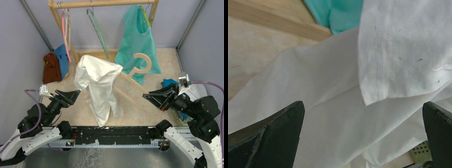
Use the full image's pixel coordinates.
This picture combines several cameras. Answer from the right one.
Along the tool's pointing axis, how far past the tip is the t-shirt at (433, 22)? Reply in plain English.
Measured along the approach axis, the fingertips are short of the t-shirt at (433, 22) by 0.054 meters.
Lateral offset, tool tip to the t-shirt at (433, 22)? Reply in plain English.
The TCP must translate sideways to align with the t-shirt at (433, 22), by 0.053 meters to the right.
